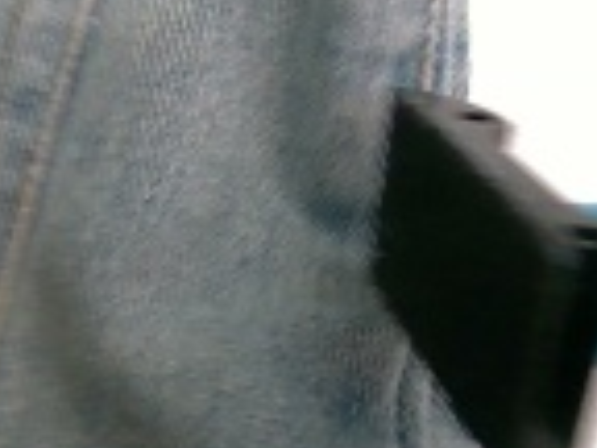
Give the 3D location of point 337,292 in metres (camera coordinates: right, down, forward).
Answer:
(0.004, 0.008, 0.112)

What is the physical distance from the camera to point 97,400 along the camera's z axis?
4.05 inches

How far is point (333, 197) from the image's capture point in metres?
0.12

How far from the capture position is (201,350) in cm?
10.5

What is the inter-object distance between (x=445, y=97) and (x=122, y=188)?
40 mm

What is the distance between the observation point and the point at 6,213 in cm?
11.2

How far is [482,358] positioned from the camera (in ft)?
0.30

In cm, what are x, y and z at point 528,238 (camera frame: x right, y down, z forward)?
(1.9, 0.1, 8.5)

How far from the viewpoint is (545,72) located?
143 millimetres

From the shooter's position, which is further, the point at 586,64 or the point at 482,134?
the point at 586,64

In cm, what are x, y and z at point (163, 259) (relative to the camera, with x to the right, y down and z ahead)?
(-1.7, 0.4, 11.0)

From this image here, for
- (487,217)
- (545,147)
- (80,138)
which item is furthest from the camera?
(545,147)

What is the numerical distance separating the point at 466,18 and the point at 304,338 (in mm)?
52

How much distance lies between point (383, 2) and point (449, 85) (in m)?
0.01

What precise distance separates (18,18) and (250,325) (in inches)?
2.08

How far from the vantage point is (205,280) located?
109 mm

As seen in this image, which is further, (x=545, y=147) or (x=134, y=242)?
(x=545, y=147)

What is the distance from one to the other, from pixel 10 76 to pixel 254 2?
0.03 m

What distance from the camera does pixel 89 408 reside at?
103mm

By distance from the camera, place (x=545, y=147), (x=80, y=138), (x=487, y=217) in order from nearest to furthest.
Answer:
(x=487, y=217)
(x=80, y=138)
(x=545, y=147)

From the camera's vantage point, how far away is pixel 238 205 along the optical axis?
0.11 meters
